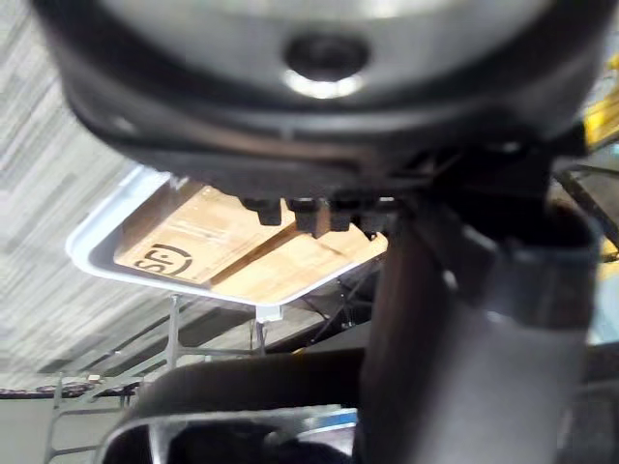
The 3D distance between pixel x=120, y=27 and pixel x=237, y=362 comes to 110 mm.
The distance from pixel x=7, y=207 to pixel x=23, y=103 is 505 mm.
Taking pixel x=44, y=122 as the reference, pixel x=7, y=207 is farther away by 221 mm.
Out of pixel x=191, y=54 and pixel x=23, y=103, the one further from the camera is pixel x=23, y=103.
